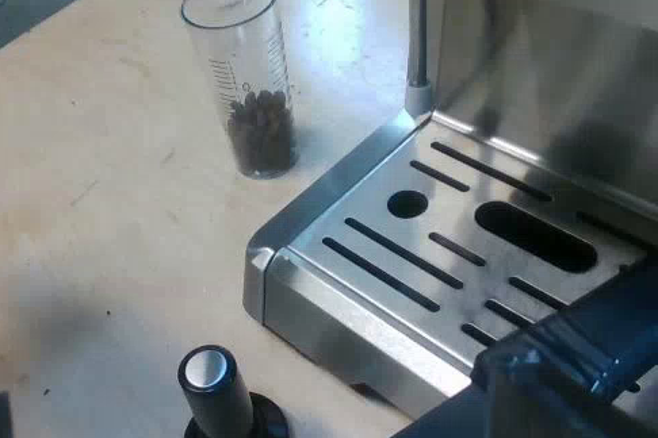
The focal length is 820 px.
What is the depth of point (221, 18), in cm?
46.2
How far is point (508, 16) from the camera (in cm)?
35.0
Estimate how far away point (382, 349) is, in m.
0.348
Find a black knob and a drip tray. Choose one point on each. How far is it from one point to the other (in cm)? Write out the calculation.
Black knob: at (238, 435), depth ≈ 36.1 cm
Drip tray: at (461, 241), depth ≈ 37.0 cm
Offset across the image ≈ 13.1 cm
Depth offset = 37.0 − 36.1 = 0.9 cm
Total distance = √(offset across the image² + depth offset²) = √(13.1² + 0.9²) = 13.1 cm
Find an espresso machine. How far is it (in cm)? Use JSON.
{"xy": [463, 271], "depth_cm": 36.0}
